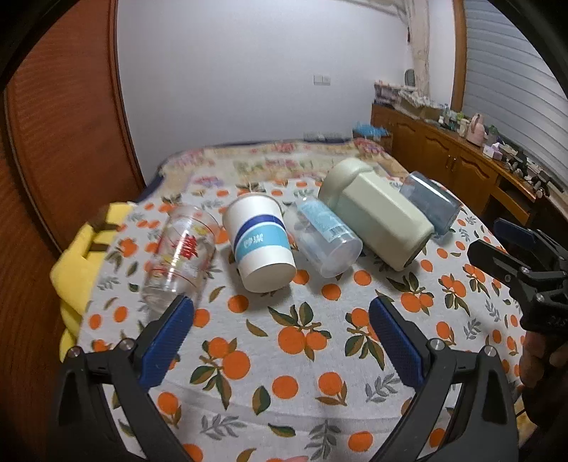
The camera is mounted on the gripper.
Prompt: The paper cup: how wide?
1) 54 mm
2) 197 mm
3) 375 mm
4) 103 mm
Response: 1)

Prompt: For the orange-print cloth and the paper cup, which is farther from the camera?
1) the paper cup
2) the orange-print cloth
Response: 1)

Prompt: What is the real-world size of the paper cup at its longest?
1) 37 mm
2) 173 mm
3) 103 mm
4) 62 mm
Response: 3)

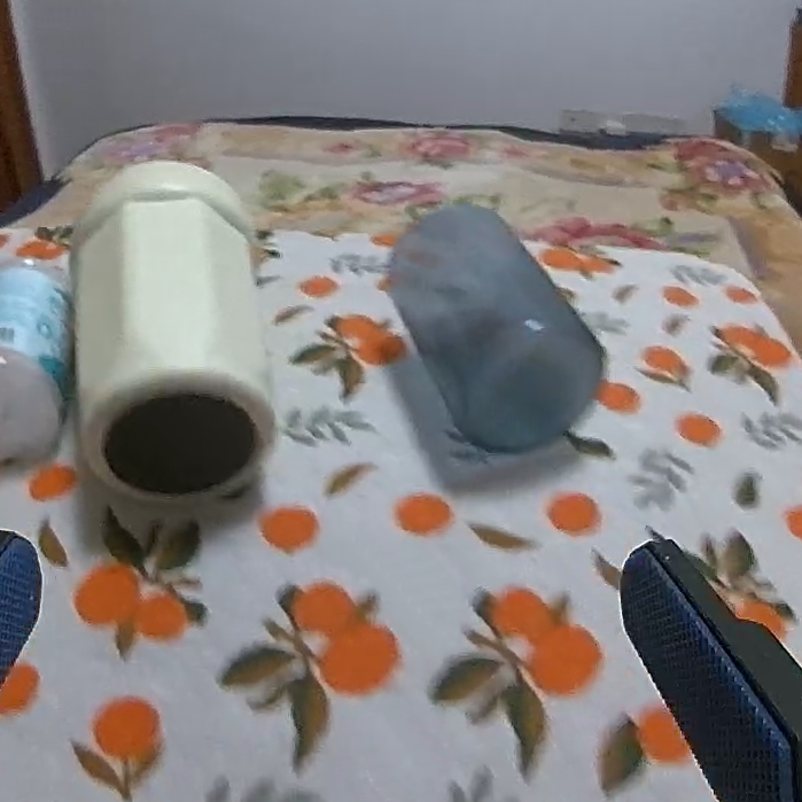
Prompt: The blue tumbler: how wide?
1) 61 mm
2) 13 mm
3) 29 mm
Response: 1)

Prompt: For the blue tumbler and the light-blue label, which is farther from the camera?
1) the blue tumbler
2) the light-blue label
Response: 2)

